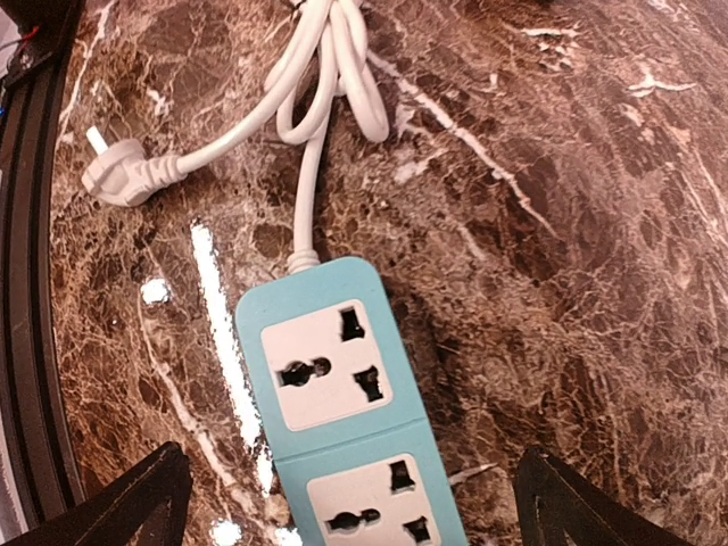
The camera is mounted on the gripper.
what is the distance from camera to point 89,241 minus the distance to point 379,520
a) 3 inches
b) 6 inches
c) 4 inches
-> a) 3 inches
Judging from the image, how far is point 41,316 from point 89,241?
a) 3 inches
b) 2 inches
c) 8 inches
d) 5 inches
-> b) 2 inches
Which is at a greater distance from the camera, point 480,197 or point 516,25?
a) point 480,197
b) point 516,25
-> b) point 516,25
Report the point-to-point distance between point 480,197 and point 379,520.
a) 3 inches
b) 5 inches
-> b) 5 inches
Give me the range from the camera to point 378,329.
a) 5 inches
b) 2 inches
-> a) 5 inches
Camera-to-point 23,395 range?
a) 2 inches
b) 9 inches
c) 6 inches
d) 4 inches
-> c) 6 inches
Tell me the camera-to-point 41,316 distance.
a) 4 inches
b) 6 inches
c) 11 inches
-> b) 6 inches
